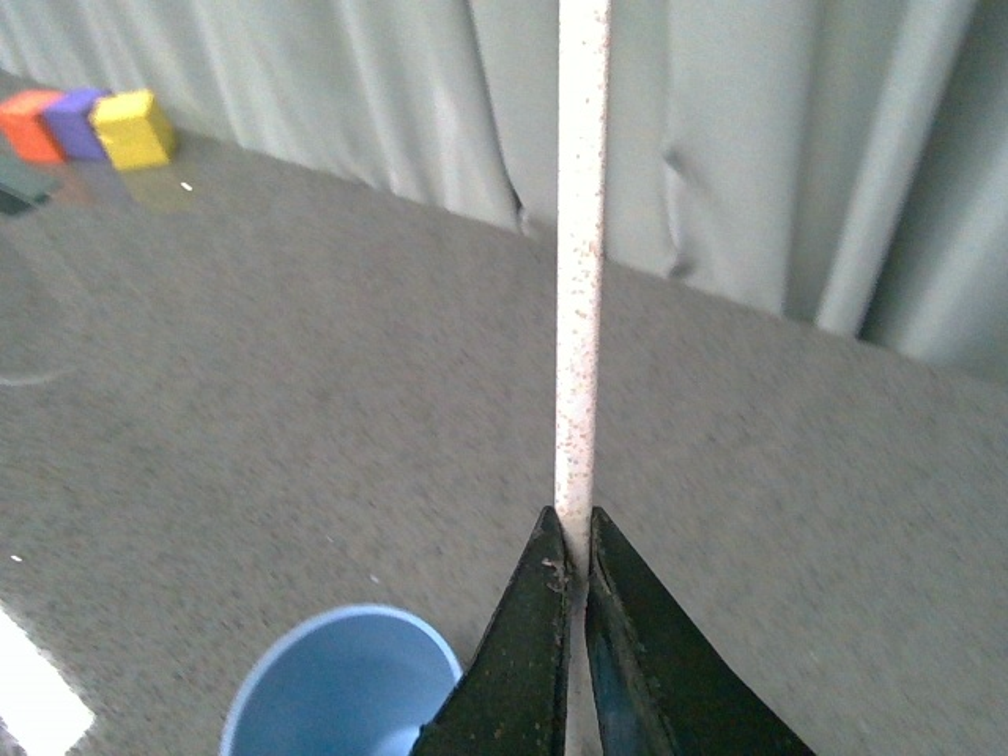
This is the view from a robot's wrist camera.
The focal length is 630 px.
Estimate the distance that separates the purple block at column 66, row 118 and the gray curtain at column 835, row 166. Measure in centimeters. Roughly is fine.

Roughly 81 cm in a straight line.

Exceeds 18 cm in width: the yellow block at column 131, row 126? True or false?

False

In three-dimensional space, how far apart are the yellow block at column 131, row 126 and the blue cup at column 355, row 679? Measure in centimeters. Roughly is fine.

Just about 71 cm.

